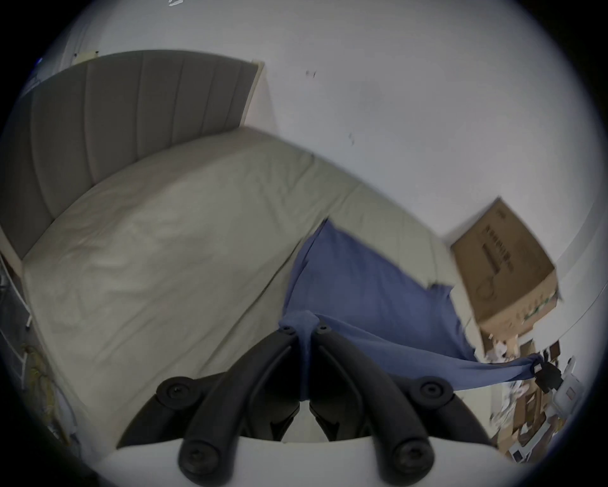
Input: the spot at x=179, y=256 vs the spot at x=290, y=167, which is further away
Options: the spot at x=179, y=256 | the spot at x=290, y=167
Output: the spot at x=290, y=167
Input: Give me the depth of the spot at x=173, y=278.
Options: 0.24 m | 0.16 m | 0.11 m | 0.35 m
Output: 0.24 m
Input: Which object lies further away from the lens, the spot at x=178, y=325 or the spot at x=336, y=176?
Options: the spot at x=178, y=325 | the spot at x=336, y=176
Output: the spot at x=336, y=176
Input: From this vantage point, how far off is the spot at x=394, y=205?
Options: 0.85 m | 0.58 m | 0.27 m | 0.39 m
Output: 0.85 m
